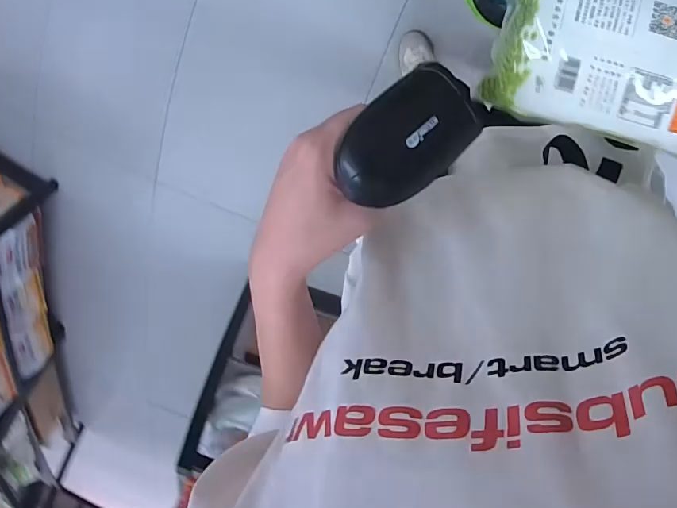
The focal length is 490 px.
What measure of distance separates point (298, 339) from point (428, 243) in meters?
0.122

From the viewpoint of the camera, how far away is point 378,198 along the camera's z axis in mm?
301

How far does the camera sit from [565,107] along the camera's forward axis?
0.301 metres

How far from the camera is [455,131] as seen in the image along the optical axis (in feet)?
0.969

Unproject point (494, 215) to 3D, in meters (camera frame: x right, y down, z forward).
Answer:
(0.116, -0.028, 0.348)

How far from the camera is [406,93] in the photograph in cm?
28.9

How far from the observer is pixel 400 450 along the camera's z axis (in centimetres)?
23.1

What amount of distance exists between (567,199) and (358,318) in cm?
17.8

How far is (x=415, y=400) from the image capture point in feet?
0.825

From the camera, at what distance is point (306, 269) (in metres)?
0.339

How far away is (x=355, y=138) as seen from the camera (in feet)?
0.965

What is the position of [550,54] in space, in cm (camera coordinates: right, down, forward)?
(14.1, -13.5, 28.6)

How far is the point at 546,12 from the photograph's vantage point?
0.907 ft

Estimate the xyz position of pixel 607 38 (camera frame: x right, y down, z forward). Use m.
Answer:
(0.175, -0.143, 0.263)

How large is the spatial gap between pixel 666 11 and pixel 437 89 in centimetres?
17.0
